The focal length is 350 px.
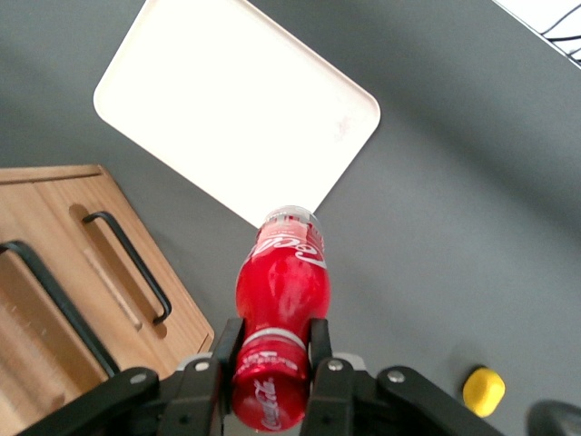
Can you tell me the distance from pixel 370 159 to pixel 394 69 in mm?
137

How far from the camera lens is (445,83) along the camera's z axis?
0.525 metres

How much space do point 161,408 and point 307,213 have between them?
0.652ft

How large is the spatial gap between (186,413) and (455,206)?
563 millimetres

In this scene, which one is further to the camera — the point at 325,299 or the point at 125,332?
the point at 125,332

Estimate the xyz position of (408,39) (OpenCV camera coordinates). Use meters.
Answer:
(0.168, -0.264, 0.514)

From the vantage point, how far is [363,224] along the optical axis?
57.1 centimetres

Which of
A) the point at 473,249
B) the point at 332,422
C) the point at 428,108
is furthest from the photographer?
the point at 473,249

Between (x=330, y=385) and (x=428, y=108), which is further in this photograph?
(x=428, y=108)

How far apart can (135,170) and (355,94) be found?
0.366 meters

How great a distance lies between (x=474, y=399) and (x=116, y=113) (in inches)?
29.63

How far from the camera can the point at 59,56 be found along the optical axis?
20.78 inches

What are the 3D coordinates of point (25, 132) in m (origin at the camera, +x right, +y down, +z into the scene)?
(-0.428, -0.137, 0.550)

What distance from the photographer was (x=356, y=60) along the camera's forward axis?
52.1 cm

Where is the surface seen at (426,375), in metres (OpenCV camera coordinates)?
(0.235, 0.282, 0.622)

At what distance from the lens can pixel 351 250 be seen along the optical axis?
0.579 m

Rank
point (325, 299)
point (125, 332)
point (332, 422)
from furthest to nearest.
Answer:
point (125, 332)
point (325, 299)
point (332, 422)

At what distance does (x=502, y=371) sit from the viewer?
2.027ft

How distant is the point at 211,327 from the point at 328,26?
1.708ft

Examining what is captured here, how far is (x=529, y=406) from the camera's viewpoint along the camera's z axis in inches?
24.84

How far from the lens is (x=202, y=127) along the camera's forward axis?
54.3 centimetres

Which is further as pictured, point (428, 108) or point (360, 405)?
point (428, 108)

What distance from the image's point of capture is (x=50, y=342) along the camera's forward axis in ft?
1.014
